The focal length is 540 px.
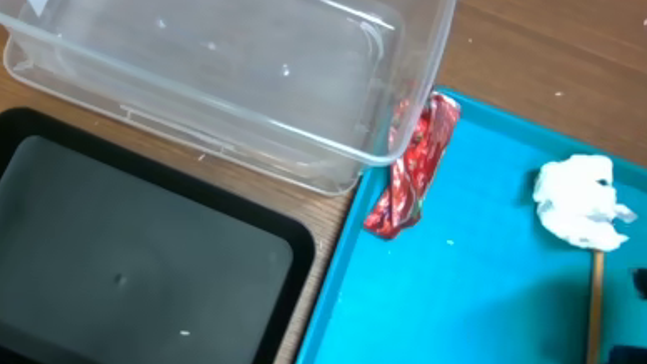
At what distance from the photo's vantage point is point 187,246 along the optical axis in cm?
42.7

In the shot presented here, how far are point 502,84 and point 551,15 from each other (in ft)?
0.303

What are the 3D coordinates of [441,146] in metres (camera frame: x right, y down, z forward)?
(0.097, -0.029, 0.482)

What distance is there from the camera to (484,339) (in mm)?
466

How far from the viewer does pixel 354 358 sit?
43.7 centimetres

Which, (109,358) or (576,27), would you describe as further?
(576,27)

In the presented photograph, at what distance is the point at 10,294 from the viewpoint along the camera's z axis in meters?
0.386

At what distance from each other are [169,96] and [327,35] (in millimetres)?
187

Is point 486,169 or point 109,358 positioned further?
point 486,169

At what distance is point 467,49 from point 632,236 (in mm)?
222

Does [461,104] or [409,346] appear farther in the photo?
[461,104]

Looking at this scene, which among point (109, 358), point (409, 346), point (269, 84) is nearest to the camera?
point (109, 358)

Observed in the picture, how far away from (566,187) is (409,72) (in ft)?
0.548

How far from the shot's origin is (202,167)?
45.0cm

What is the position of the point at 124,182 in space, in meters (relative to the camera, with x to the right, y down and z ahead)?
(-0.164, 0.000, 0.428)

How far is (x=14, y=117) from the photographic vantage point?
1.372 feet

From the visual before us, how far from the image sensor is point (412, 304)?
460 millimetres

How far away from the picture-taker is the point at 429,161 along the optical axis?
47.7 centimetres

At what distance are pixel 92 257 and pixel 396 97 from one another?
0.278 meters

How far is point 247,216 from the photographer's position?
17.43 inches

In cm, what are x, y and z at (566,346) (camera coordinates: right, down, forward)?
(20.2, 13.9, 48.1)

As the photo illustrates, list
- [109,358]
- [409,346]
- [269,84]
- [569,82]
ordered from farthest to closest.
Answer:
[569,82] > [269,84] > [409,346] > [109,358]

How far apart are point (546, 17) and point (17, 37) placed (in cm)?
47.5
